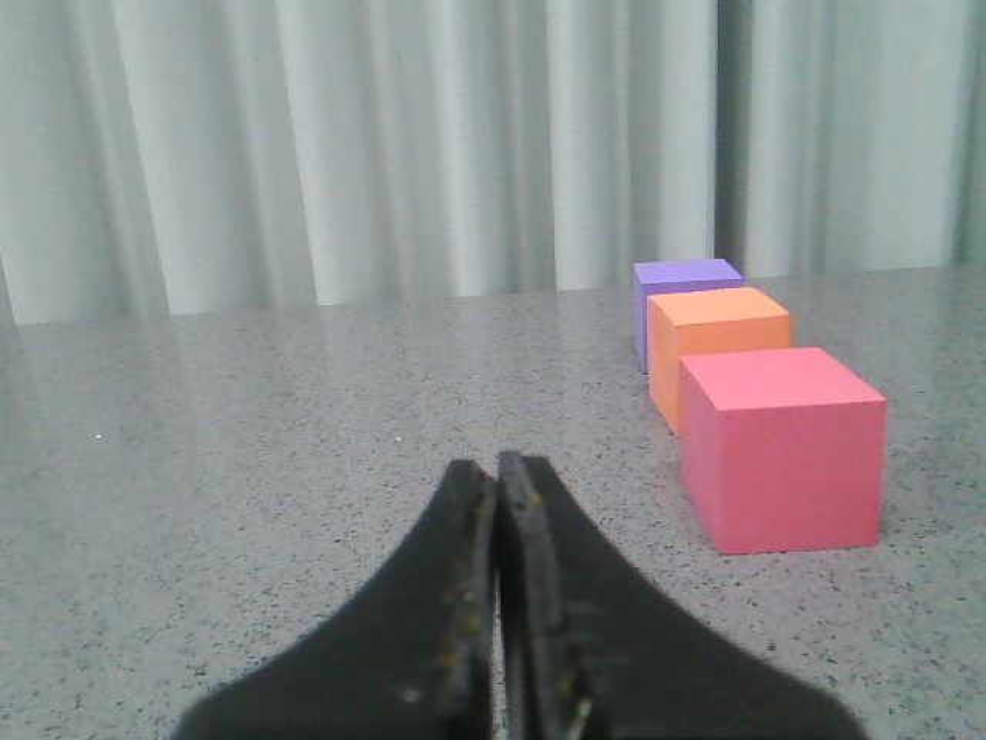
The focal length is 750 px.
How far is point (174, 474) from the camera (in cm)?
39.7
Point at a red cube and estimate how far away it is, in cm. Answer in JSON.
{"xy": [781, 463], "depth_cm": 28.1}
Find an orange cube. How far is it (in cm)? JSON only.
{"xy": [727, 319], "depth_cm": 37.6}
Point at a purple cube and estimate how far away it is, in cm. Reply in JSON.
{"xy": [689, 276], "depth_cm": 47.4}
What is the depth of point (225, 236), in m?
0.727
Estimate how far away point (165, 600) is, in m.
0.292
